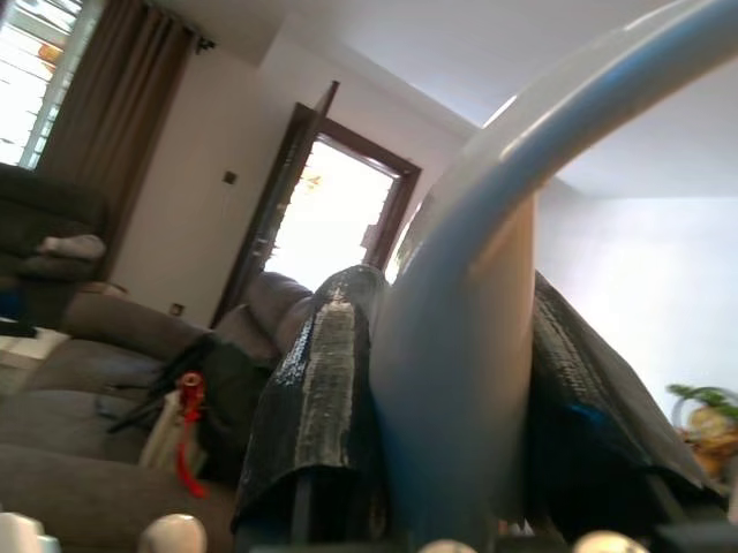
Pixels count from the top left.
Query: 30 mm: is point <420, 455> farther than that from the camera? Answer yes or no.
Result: yes
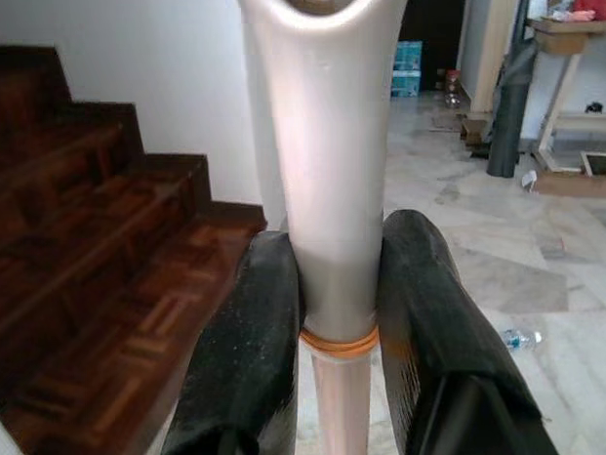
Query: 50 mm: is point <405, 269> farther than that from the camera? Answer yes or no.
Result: yes
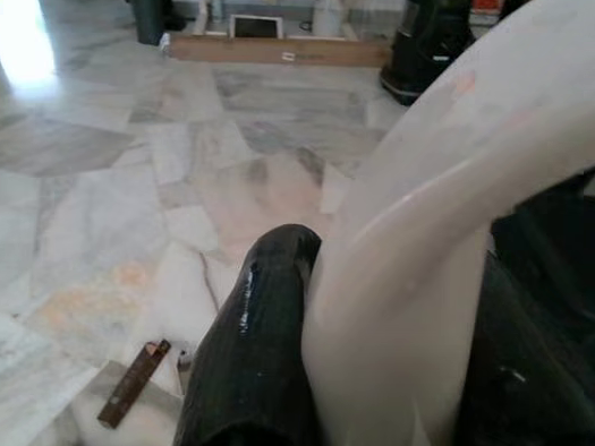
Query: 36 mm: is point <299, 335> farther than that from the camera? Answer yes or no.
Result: yes
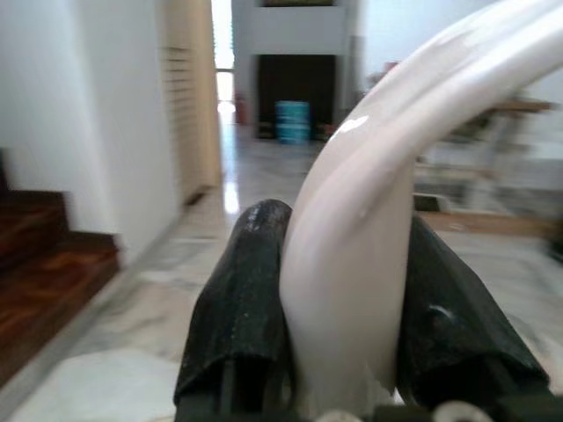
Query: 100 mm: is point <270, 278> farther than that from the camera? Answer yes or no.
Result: no
